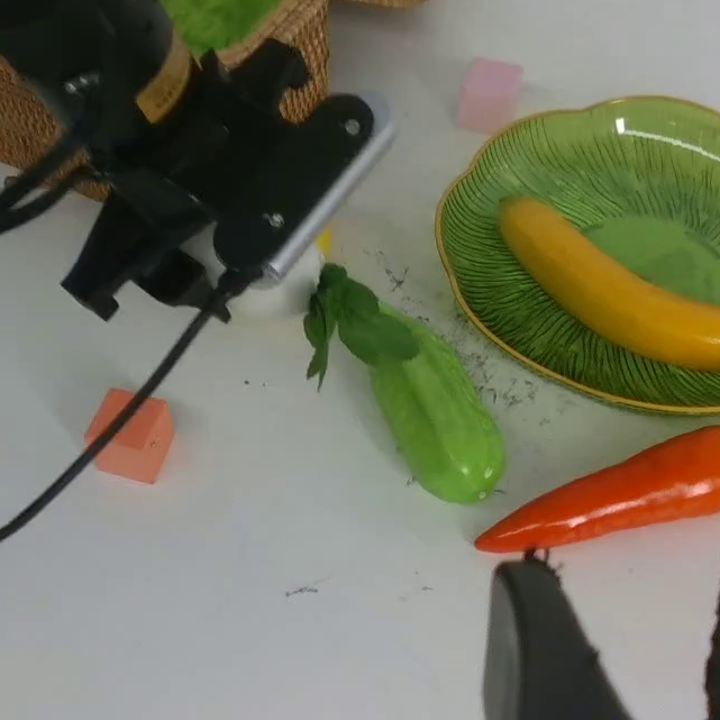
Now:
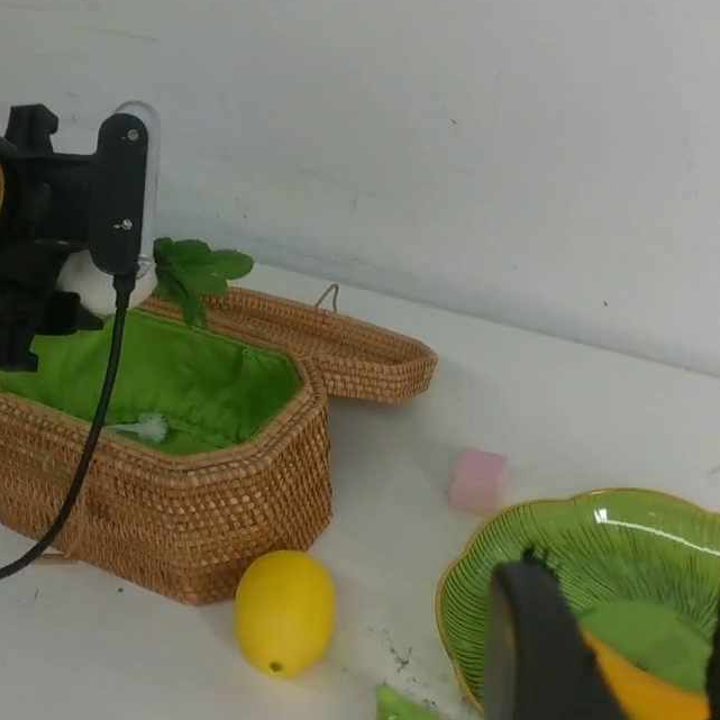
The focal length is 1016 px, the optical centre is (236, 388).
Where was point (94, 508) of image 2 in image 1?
hidden
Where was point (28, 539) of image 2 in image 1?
[8, 167]
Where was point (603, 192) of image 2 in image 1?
out of view
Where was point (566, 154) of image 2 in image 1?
out of view
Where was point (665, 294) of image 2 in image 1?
out of view
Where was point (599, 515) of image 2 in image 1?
[615, 125]
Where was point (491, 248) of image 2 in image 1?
out of view
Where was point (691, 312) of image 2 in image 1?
out of view
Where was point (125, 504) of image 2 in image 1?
hidden
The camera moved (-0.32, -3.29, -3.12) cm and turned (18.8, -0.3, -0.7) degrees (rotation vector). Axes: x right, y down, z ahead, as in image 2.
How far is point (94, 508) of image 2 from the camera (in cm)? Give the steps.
Same point in image 1: hidden, so can't triangulate
Estimated depth ≈ 70.3 cm
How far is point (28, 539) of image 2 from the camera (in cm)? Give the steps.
Same point in image 1: (8, 167)
Lens distortion: small
Corrected for the turn = (8, 167) rotated by (-18.8, 0.3, 0.7) degrees = (18, 502)
Parallax in y = 502 - 539 = -37 px
Pixels from centre = 502 - 388 = 114 px
Depth = (focal length * move down - pixels from centre * move ahead) / parallax = (1016 * (-3.29) - 114 * (-3.12)) / (-37) = (-3342.64 - (-355.68)) / (-37) = -2986.96 / (-37) = 80.7 cm
